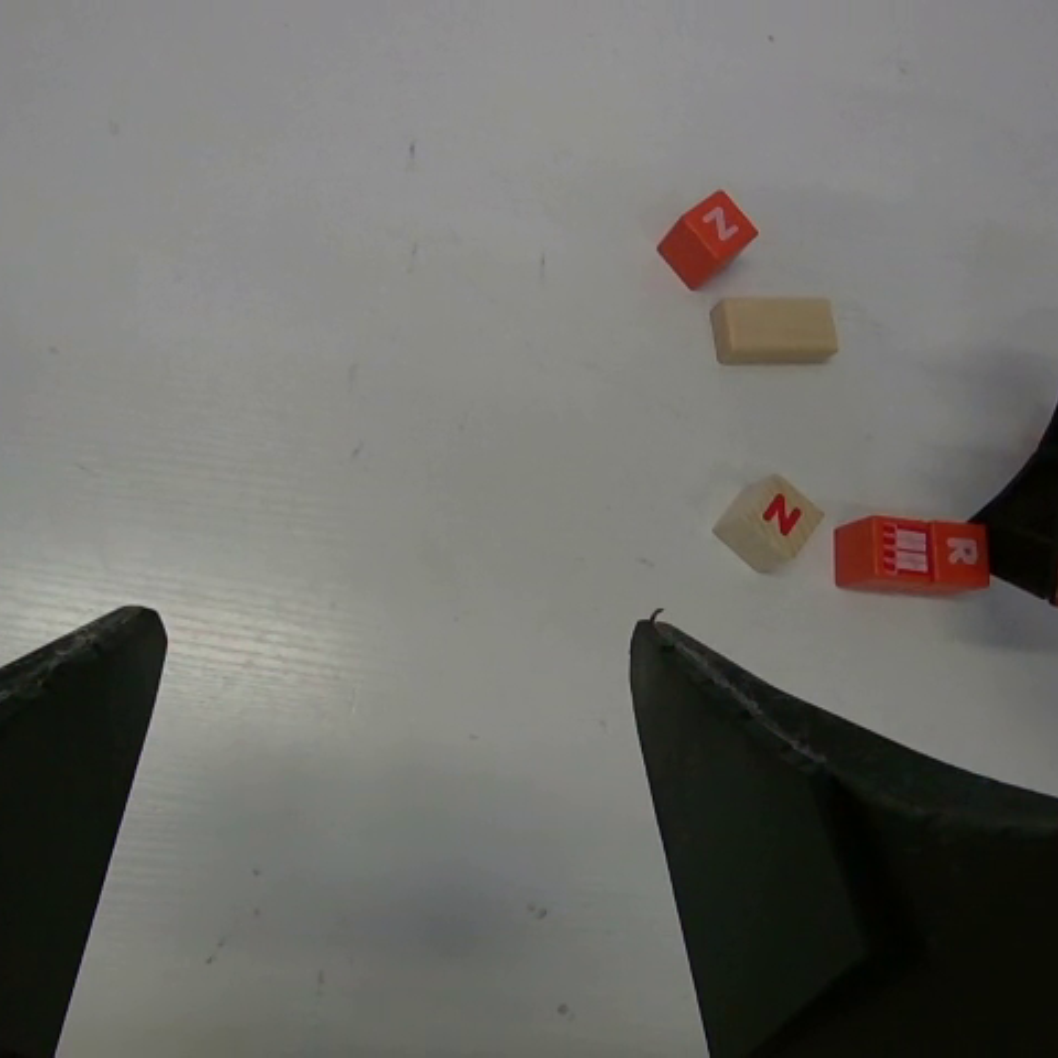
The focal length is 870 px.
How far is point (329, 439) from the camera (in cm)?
38.9
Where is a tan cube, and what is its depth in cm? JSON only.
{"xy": [770, 519], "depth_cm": 38.4}
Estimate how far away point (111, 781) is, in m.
0.13
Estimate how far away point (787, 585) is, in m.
0.41
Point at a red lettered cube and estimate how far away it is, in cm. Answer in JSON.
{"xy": [713, 232], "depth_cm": 41.0}
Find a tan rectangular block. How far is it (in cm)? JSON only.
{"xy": [757, 329], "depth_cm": 41.9}
